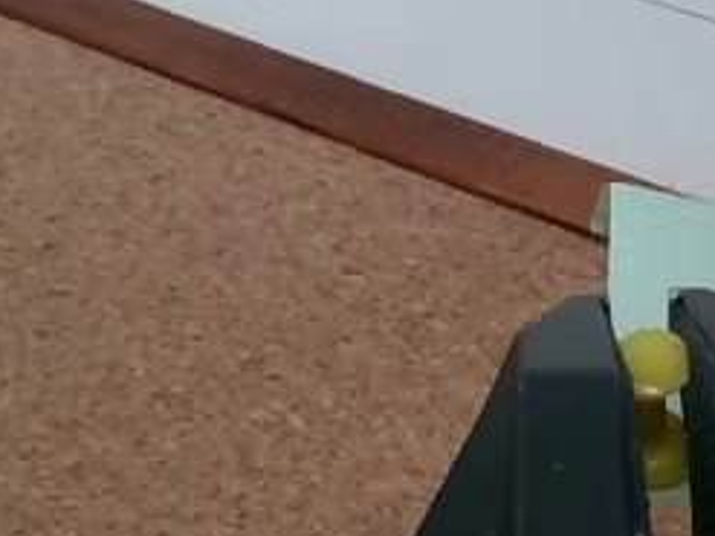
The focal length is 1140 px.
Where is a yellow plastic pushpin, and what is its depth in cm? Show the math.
Pixel: (652, 352)
Endpoints: (655, 331), (655, 488)
Apparent size = 488 - 331 = 157 px
Real size: about 1.3 cm
Distance from the camera = focal length * real size / apparent size = 1140 * 1.3 / 157 = 9.4 cm
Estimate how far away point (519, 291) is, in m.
0.195
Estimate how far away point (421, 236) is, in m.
0.203
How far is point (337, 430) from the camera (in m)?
0.170
